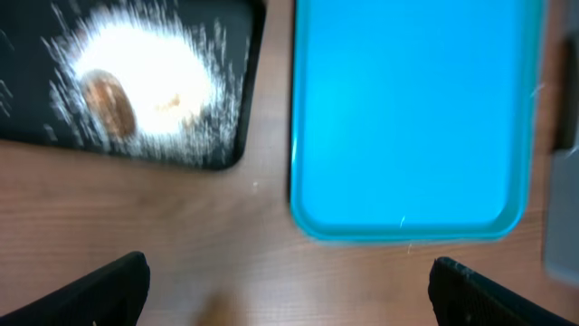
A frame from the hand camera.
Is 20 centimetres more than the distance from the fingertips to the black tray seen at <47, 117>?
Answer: no
